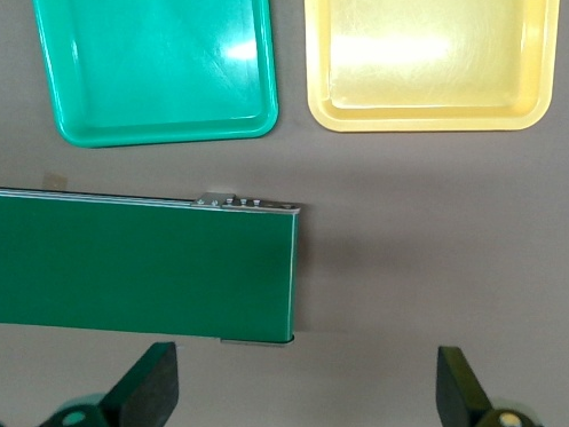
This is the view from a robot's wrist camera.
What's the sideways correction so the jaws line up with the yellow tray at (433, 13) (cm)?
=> right: 11.6 centimeters
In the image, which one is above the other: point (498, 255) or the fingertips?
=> point (498, 255)
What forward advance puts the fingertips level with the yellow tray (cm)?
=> 34.9 centimeters
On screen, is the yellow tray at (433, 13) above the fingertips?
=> yes
